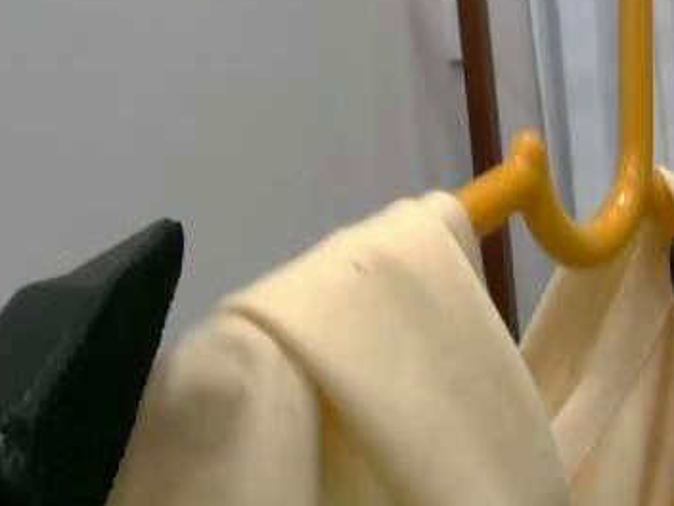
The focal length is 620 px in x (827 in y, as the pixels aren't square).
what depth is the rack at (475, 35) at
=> 97.7 cm
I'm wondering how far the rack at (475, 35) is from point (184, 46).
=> 48.8 cm
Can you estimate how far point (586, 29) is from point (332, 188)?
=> 66.3 cm
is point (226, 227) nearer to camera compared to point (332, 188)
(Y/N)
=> Y
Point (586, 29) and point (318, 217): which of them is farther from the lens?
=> point (586, 29)
